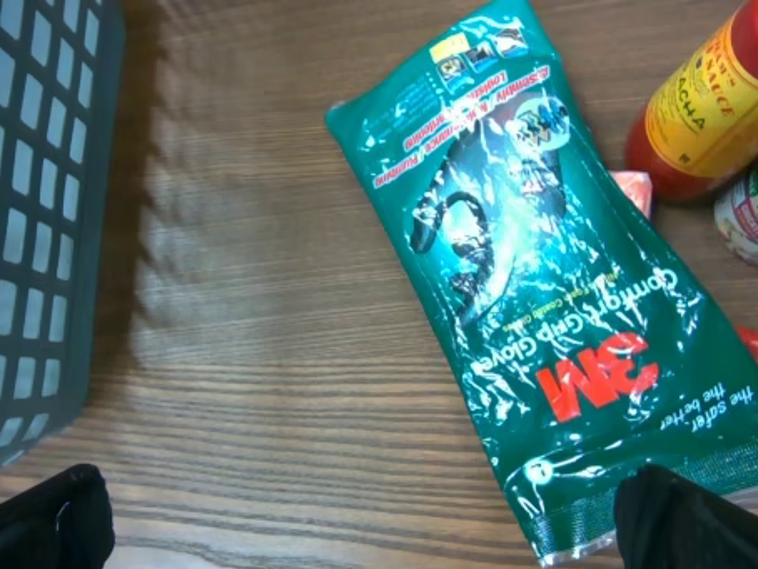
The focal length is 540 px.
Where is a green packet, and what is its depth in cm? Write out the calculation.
Position in the image: (613, 384)
Edge pixels: (452, 368), (656, 235)
Size in pixels = sqrt((656 - 452)^2 + (368 - 235)^2) = 244 px
Physical size ≈ 12.6 cm
Depth = focal length * physical size / size in pixels = 540 * 12.6 / 244 = 27.9 cm
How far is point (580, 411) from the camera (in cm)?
27.8
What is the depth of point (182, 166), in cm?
37.1
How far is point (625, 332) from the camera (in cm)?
27.0
